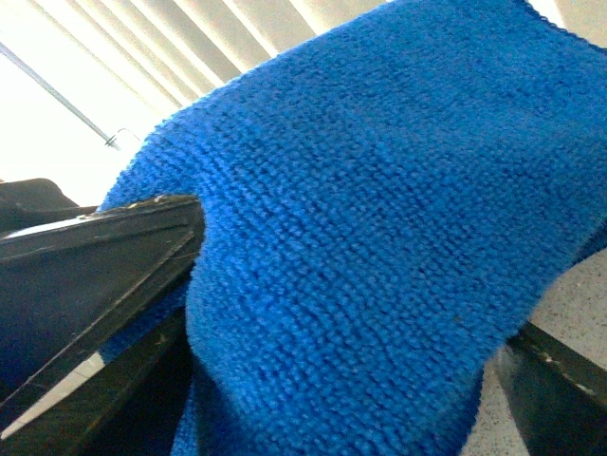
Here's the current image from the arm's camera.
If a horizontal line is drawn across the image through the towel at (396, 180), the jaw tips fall below it.
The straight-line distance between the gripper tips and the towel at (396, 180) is 4 cm.
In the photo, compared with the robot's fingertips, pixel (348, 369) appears lower.
